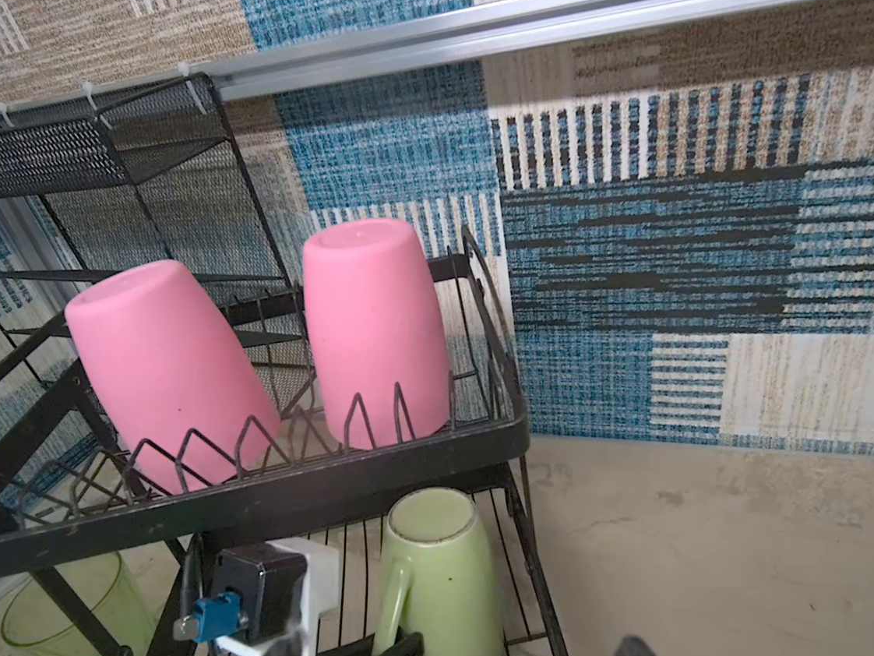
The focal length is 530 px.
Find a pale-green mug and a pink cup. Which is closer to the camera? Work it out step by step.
Pale-green mug: pixel (438, 600), depth ~ 32.1 cm
Pink cup: pixel (167, 366), depth ~ 26.2 cm
Compare the depths: 26.2 < 32.1
Answer: pink cup
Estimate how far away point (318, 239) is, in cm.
26.3
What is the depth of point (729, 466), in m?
0.511
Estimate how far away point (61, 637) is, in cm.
37.5
